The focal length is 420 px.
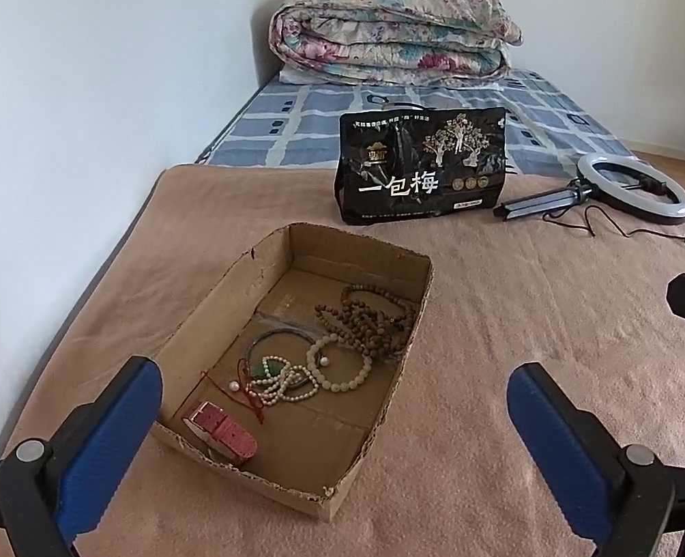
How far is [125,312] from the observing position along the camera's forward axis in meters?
0.42

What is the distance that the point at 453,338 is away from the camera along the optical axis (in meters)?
0.41

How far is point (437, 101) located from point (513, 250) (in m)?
0.68

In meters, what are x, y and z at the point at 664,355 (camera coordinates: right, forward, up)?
(0.359, 0.364, -0.095)

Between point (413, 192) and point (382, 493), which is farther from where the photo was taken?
point (413, 192)

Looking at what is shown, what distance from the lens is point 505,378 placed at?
364 millimetres

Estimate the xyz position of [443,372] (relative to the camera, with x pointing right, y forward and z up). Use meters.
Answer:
(0.093, 0.374, -0.087)

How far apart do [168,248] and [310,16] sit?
85.0 cm

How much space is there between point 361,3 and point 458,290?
91.0 cm

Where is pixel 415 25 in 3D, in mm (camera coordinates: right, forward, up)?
(212, 1024, 710)

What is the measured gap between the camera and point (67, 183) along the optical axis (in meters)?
0.41

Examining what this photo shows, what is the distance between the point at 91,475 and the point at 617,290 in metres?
0.55

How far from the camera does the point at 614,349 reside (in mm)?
378

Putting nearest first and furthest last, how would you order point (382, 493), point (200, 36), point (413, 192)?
point (382, 493) → point (413, 192) → point (200, 36)

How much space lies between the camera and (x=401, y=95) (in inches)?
41.71

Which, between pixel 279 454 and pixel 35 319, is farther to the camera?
pixel 35 319

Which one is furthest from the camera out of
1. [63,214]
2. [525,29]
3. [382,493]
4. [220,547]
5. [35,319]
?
[525,29]

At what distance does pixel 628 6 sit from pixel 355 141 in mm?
1743

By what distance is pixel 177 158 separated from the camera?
69.0cm

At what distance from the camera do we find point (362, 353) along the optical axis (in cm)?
36.7

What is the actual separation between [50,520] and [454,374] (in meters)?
0.36

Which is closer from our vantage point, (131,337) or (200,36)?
(131,337)

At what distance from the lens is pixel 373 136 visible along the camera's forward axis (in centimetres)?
49.7
